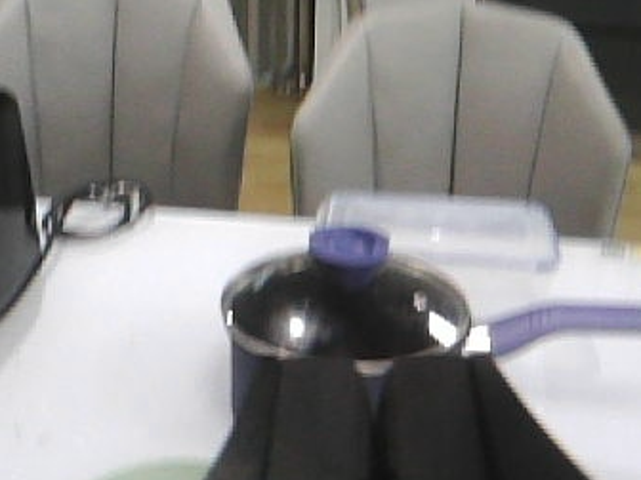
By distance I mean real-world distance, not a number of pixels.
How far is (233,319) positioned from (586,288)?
15.67 inches

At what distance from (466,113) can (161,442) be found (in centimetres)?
97.6

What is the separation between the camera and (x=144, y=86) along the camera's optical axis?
168.4 cm

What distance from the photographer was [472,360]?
0.113m

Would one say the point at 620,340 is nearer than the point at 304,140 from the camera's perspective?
Yes

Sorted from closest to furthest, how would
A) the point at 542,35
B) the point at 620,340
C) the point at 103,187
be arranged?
the point at 620,340 < the point at 103,187 < the point at 542,35

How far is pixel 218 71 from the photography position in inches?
61.78

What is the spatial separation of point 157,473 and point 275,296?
14.5 cm

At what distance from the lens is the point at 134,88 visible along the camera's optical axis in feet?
5.551

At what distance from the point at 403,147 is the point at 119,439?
925 millimetres

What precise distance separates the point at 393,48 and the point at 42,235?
0.736 meters

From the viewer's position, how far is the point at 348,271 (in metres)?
0.631

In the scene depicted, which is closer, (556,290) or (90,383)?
(90,383)

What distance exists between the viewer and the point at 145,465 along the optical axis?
1.849 feet

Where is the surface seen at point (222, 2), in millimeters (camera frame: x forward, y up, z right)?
(1674, 427, -177)

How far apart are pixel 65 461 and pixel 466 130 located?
101.2 centimetres

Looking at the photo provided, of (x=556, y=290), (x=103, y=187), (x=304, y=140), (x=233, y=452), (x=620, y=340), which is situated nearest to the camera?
(x=233, y=452)

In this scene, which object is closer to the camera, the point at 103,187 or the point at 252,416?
the point at 252,416

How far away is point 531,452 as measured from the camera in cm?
9.4

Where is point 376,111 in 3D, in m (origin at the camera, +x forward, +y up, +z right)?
(1.483, 0.205, 0.090)

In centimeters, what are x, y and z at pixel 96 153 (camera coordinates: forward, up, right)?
(172.1, 15.9, -40.7)

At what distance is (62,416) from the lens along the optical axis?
0.684 metres

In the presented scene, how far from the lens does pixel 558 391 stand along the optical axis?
73.2 cm
